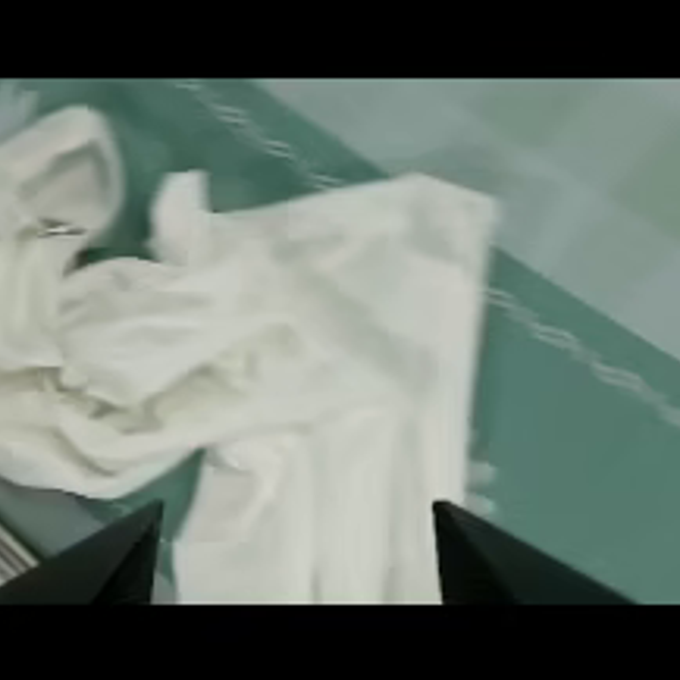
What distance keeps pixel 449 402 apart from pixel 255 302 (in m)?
0.112

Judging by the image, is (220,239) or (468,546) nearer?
(468,546)

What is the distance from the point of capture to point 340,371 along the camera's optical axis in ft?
1.224

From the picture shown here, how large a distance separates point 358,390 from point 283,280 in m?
0.070

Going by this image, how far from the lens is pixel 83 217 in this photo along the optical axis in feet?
1.401

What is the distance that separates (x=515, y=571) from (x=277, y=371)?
24.1cm

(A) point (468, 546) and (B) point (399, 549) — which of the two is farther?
(B) point (399, 549)

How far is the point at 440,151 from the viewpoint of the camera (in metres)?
0.355

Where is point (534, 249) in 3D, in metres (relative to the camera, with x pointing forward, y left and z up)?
(0.345, -0.090, 0.042)

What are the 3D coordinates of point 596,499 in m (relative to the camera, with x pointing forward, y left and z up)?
(0.349, -0.122, -0.077)

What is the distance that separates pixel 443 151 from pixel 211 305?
0.453 ft

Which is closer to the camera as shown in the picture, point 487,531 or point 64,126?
point 487,531

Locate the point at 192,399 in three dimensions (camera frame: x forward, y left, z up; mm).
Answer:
(378, 79, -32)

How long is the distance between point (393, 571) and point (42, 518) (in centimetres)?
21.4

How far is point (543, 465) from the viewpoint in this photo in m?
0.356

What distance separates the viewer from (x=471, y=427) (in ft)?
1.199

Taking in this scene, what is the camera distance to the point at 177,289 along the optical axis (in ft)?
1.225

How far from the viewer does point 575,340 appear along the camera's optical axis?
13.53 inches

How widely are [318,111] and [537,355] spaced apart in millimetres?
165

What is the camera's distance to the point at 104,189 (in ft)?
1.391

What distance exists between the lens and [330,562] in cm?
36.7
